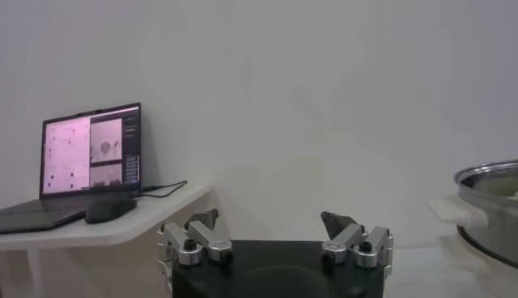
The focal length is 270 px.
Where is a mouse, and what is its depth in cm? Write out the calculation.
Location: (109, 210)
Endpoints: (86, 214), (136, 202)
Apparent span = √((136 − 86)² + (214 − 202)²) = 51 px
Real span ≈ 9.7 cm
Distance = focal length × real span / apparent span = 270 × 9.7 / 51 = 51.4 cm
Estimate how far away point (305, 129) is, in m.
0.669
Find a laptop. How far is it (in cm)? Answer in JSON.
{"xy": [81, 163], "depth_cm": 78.3}
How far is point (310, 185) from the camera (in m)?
0.673
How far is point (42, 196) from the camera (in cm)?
80.3
